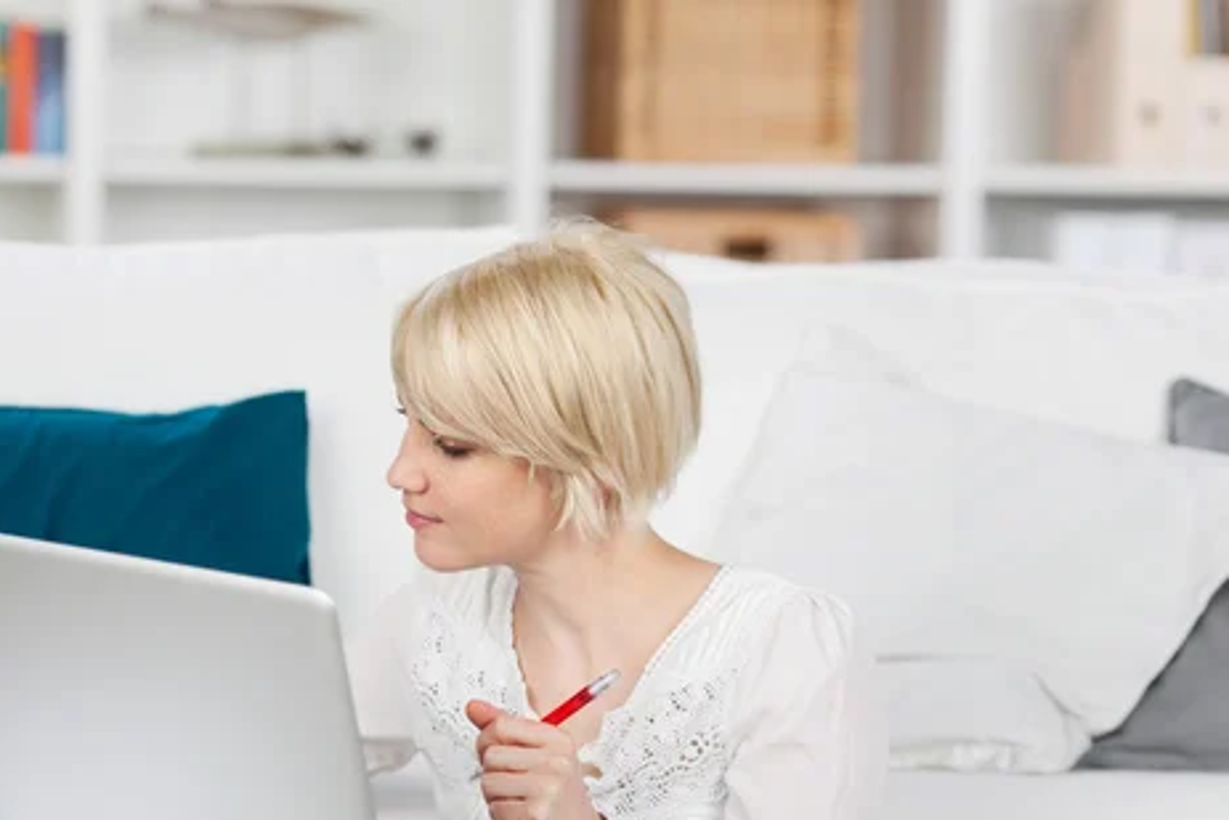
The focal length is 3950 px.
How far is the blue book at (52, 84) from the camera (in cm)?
625.4
